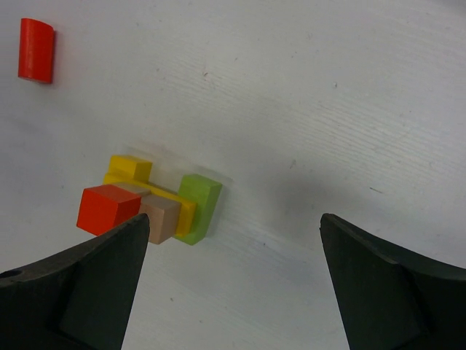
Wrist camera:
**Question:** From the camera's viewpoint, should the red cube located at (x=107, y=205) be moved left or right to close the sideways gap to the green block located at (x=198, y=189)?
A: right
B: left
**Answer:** A

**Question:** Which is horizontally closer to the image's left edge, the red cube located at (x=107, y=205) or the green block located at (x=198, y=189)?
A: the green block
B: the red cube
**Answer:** B

